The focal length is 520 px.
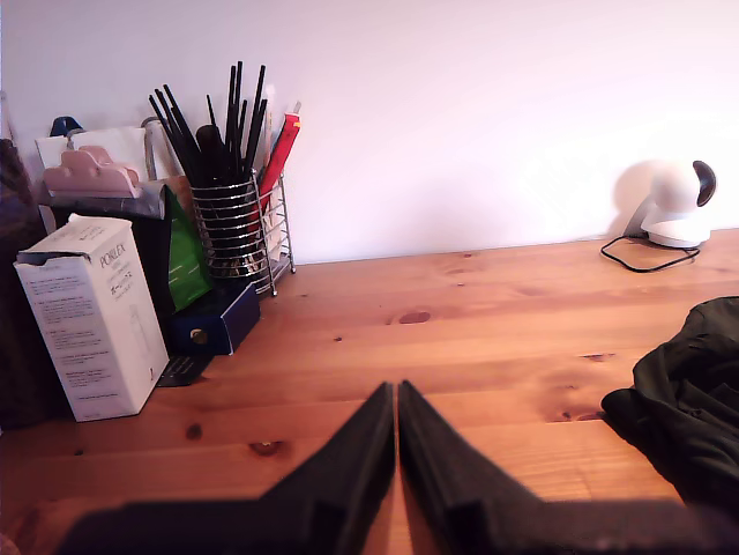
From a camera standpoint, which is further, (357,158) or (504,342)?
(357,158)

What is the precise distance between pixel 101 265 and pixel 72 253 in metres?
0.023

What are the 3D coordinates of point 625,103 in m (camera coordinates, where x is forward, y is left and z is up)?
(0.694, -0.321, 0.244)

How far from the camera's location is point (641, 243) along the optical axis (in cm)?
78.5

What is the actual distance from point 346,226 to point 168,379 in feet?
1.185

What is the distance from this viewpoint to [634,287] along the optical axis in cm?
65.1

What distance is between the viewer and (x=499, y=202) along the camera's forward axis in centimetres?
75.6

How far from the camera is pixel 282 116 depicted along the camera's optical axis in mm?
712

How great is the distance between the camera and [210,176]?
1.875 ft

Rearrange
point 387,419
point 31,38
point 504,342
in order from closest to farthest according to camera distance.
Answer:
point 387,419 → point 504,342 → point 31,38

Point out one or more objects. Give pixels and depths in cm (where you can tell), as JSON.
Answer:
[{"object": "white carton", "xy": [96, 313], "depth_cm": 40.3}, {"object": "underwear", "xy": [681, 394], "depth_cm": 39.5}, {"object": "wire utensil holder", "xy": [237, 226]}]

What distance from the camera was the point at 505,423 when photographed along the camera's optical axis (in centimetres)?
41.7

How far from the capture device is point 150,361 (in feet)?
1.579

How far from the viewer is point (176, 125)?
22.13 inches

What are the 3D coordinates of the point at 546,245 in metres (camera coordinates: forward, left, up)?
(0.819, -0.257, 0.066)

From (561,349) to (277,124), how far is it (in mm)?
469

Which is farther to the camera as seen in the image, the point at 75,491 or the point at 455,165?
the point at 455,165

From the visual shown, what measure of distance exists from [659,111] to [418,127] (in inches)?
12.53
